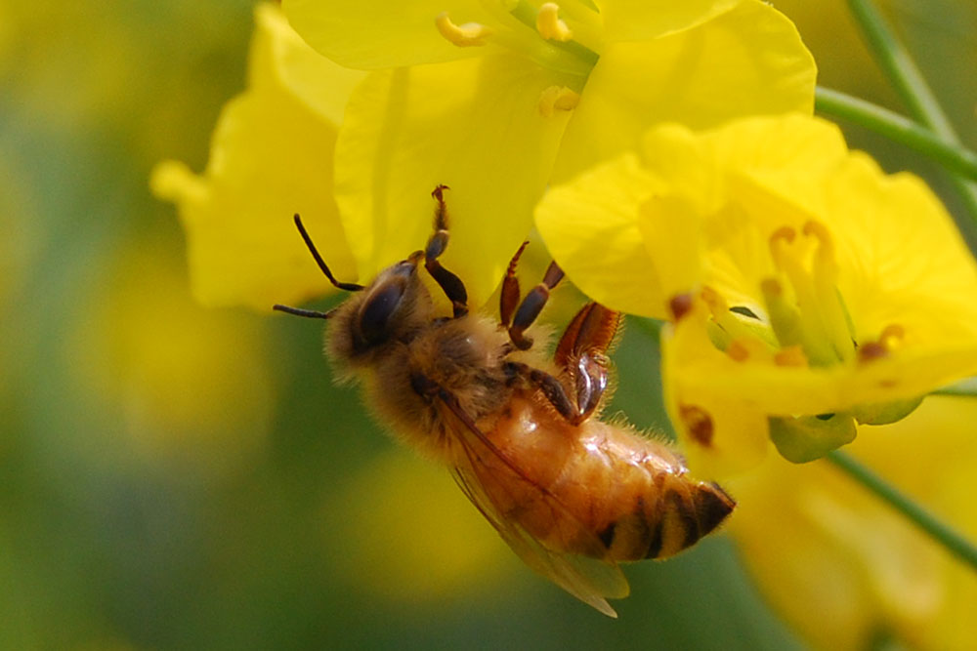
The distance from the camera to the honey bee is 6 centimeters.
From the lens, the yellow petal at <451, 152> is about 6 centimeters away.
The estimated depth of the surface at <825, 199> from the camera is 5 centimeters.
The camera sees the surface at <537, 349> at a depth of 6 centimeters.
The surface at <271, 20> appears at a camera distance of 7 centimeters.
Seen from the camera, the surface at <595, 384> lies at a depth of 6 centimeters.
